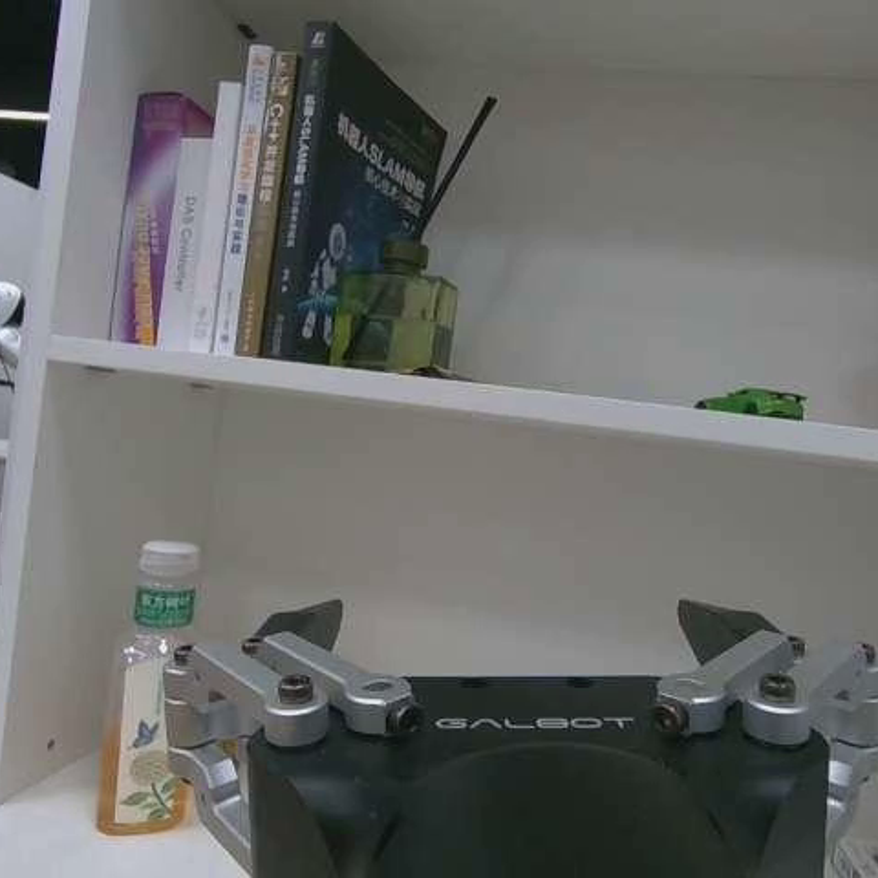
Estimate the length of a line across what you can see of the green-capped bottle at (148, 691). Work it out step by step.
Real size: about 20.6 cm
Edges: (139, 833), (158, 541)
Size in pixels = sqrt((158 - 139)^2 + (833 - 541)^2) = 293 px
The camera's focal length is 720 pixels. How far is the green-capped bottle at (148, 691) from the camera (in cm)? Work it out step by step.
Depth = focal length * real size / size in pixels = 720 * 20.6 / 293 = 50.6 cm
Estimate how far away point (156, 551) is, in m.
0.520
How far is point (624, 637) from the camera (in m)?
0.665
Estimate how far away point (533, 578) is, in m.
0.682
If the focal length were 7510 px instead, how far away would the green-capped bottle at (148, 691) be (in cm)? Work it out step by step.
Depth = focal length * real size / size in pixels = 7510 * 20.6 / 293 = 528.0 cm
